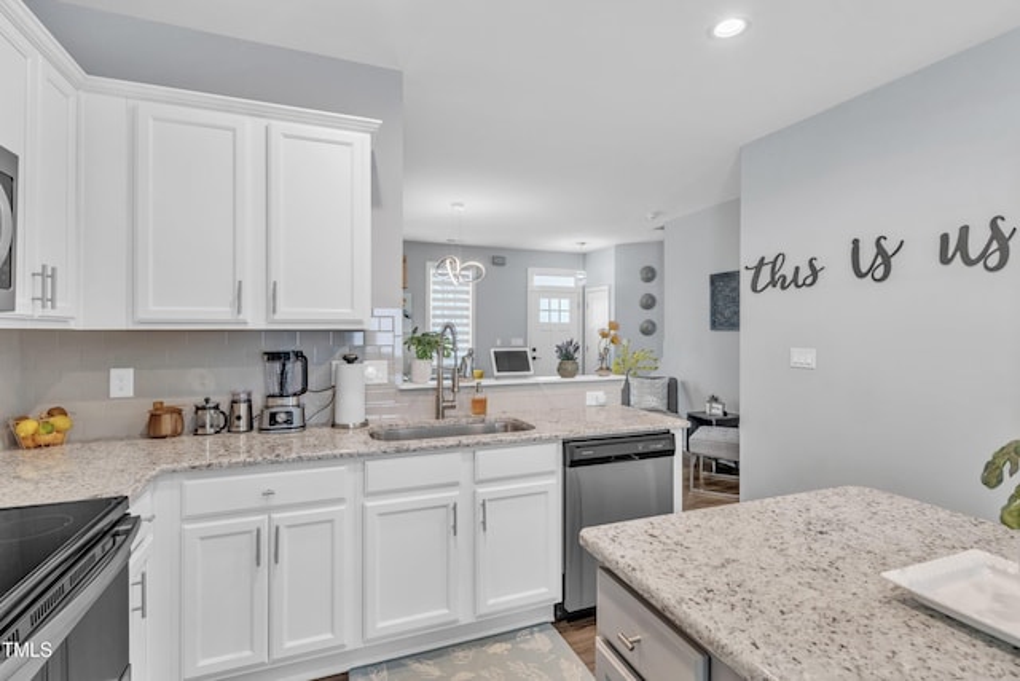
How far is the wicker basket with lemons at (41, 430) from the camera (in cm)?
199.1
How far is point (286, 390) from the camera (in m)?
2.369
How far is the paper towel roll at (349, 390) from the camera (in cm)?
244.1
